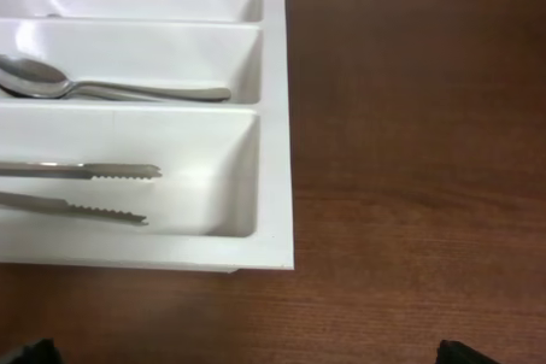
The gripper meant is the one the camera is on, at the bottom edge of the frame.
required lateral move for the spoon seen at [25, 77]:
left
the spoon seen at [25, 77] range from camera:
30 centimeters
